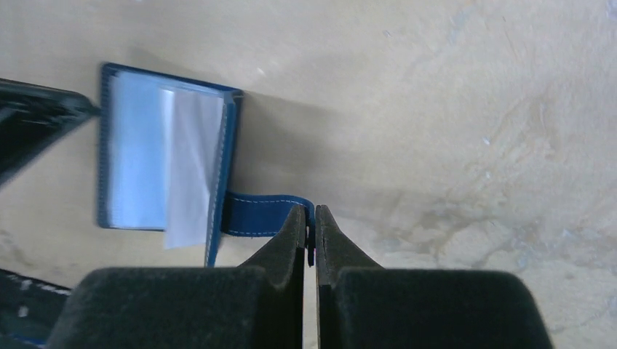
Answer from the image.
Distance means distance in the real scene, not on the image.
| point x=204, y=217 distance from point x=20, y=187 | 178 mm |
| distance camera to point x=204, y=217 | 192 mm |
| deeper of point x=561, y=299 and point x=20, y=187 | Point x=20, y=187 |
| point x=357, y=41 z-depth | 173 mm |
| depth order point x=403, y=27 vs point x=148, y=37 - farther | Point x=148, y=37 |
